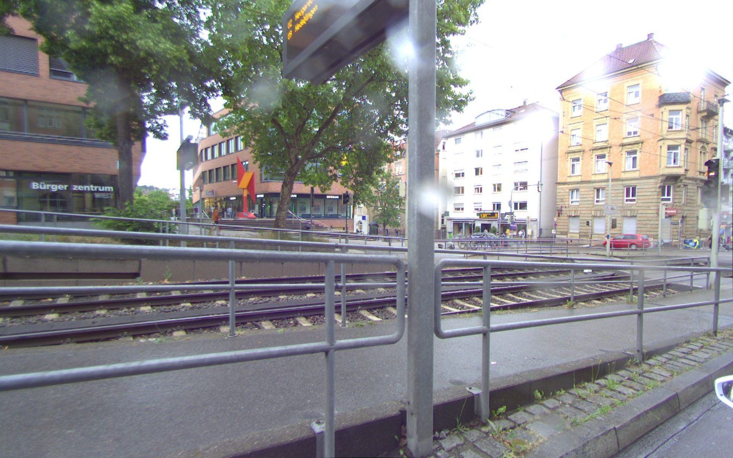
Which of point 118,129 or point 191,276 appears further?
point 118,129

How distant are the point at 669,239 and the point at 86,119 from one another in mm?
51341

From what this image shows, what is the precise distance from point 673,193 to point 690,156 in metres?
6.16

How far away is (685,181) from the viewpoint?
42312 mm

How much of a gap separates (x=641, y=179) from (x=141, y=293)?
162 feet

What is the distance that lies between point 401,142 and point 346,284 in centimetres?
748

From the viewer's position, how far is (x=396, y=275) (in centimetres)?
1205

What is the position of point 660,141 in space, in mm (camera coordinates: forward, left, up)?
(39888, -30871, 9259)

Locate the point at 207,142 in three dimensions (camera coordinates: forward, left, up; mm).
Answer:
(54203, 23411, 12328)

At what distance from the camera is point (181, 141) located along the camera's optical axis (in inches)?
380

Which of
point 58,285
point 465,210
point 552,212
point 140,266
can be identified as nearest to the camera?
point 58,285

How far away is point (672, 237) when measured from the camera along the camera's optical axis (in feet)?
134

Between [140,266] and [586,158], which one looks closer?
[140,266]

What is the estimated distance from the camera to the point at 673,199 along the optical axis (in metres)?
40.7

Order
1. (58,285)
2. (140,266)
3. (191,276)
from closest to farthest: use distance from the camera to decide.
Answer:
(58,285), (140,266), (191,276)

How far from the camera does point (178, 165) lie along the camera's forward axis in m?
11.1

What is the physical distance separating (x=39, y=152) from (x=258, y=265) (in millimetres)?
19071

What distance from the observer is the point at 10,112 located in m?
23.3

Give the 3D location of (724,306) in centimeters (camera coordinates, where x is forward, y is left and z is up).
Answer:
(775, -731, -148)

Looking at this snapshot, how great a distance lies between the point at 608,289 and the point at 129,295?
1174cm

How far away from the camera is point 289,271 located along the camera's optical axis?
11274 mm

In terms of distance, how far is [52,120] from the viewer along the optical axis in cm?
2464
